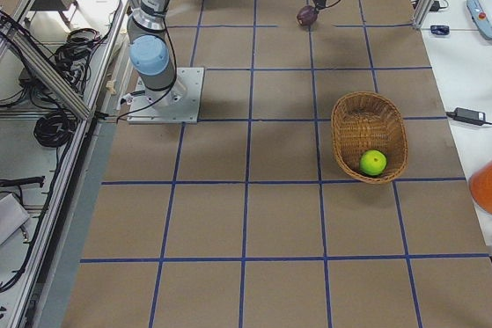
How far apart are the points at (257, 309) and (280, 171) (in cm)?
40.9
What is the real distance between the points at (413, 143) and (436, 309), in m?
0.508
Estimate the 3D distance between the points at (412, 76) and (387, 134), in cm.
31.4
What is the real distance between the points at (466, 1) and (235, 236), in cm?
154.3
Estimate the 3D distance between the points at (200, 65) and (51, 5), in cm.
169.5
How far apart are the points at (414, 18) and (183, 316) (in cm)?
138.1
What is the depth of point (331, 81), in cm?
126.9
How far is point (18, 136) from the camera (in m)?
1.897
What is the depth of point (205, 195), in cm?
104.4
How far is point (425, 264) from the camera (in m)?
0.932
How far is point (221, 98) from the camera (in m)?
1.231
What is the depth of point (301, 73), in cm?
129.3
